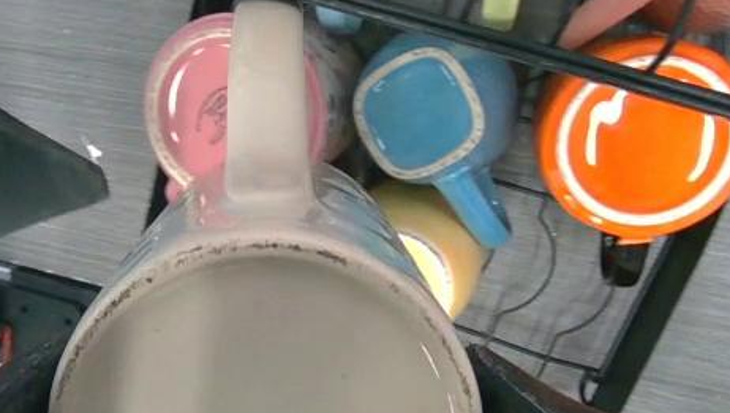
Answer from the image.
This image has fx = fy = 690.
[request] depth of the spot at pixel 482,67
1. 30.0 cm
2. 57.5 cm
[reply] 1
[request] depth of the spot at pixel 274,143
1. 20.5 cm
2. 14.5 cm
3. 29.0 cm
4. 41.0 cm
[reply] 2
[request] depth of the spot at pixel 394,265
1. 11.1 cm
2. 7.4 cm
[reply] 1
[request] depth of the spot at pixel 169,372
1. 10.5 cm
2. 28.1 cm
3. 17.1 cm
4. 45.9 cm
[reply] 1
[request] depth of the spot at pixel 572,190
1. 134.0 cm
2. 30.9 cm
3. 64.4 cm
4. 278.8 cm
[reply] 2
